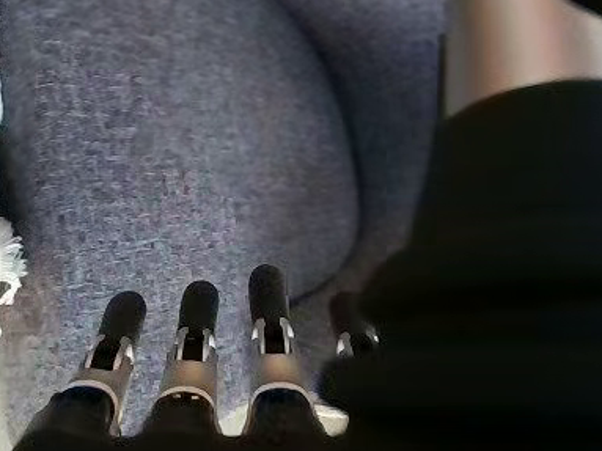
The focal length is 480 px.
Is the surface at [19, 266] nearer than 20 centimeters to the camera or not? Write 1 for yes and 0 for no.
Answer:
0
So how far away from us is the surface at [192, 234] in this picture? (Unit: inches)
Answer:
Depth: 17.7 inches.
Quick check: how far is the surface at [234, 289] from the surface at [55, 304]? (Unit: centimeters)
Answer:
Just about 17.7 centimeters.
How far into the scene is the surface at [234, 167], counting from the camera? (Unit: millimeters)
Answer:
Roughly 522 millimeters from the viewpoint.
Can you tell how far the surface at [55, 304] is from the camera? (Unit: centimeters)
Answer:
About 36.1 centimeters from the camera.
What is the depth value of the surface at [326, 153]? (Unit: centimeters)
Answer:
Estimated at 74.0 centimeters.
